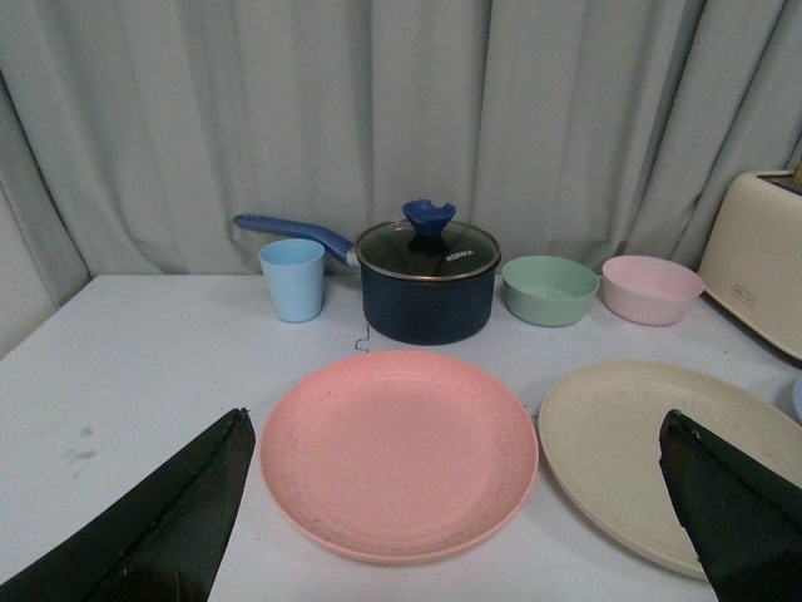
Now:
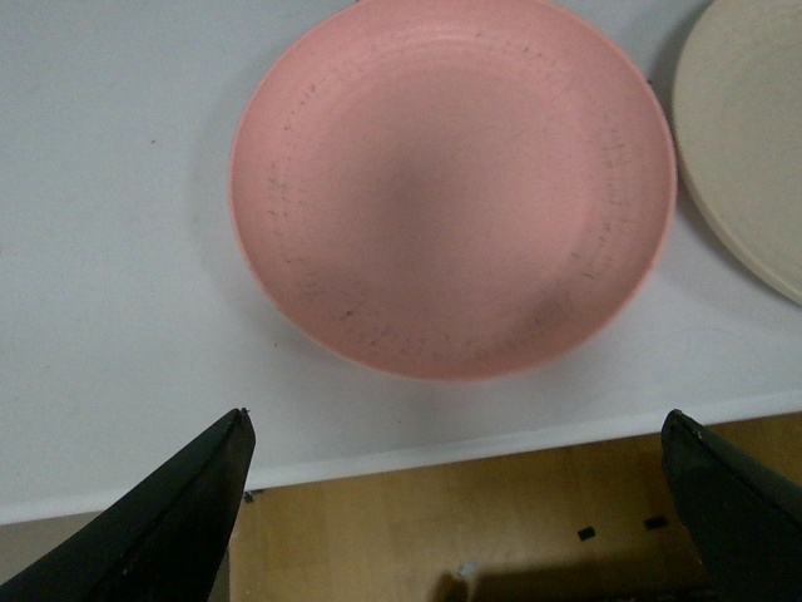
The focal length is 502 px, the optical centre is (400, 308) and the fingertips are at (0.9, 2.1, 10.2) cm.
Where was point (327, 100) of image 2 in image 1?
[336, 400]
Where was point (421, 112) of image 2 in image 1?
[391, 414]
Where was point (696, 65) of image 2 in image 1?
[559, 409]
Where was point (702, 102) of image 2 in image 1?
[563, 427]
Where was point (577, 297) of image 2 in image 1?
[475, 529]
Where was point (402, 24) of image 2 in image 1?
[389, 368]
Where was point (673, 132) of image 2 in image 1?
[545, 441]
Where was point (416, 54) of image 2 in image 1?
[394, 384]
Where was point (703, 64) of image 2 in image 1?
[564, 409]
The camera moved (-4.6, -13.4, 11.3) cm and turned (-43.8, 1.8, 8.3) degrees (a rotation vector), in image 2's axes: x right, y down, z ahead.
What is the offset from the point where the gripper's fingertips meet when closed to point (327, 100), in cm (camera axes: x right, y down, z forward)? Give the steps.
Same point in image 1: (336, 400)
Lens distortion: small
Corrected for the turn = (336, 400) rotated by (43.8, -1.8, -8.3) degrees = (291, -10)
Parallax in y = -10 - 100 = -110 px
Pixels from centre = -10 - 308 = -318 px
Depth = (focal length · move down - pixels from centre · move ahead) / parallax = (502 · (-13.4) - (-318) · 11.3) / (-110) = (-6726.8 - (-3593.4)) / (-110) = -3133.4 / (-110) = 28.5 cm
Right of the camera = (x - centre x) · depth / focal length = (327 - 400) · 28.5 / 502 = -4.1 cm
Down from the camera = (y - centre y) · depth / focal length = (100 - 308) · 28.5 / 502 = -11.8 cm
From the fingertips = (right, down, depth) - fingertips = (-4.1, -11.8, 28.5) - (0.9, 2.1, 10.2) = (-5.0, -13.9, 18.3) cm
Between the fingers? no
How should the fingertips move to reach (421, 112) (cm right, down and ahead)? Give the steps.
Same point in image 1: (391, 414)
Lens distortion: small
Corrected for the turn = (391, 414) rotated by (43.8, -1.8, -8.3) degrees = (357, -1)
Parallax in y = -1 - 112 = -113 px
Pixels from centre = -1 - 308 = -309 px
Depth = (focal length · move down - pixels from centre · move ahead) / parallax = (502 · (-13.4) - (-309) · 11.3) / (-113) = (-6726.8 - (-3491.7)) / (-113) = -3235.1 / (-113) = 28.6 cm
Right of the camera = (x - centre x) · depth / focal length = (421 - 400) · 28.6 / 502 = 1.2 cm
Down from the camera = (y - centre y) · depth / focal length = (112 - 308) · 28.6 / 502 = -11.2 cm
From the fingertips = (right, down, depth) - fingertips = (1.2, -11.2, 28.6) - (0.9, 2.1, 10.2) = (0.3, -13.3, 18.4) cm
Between the fingers? no
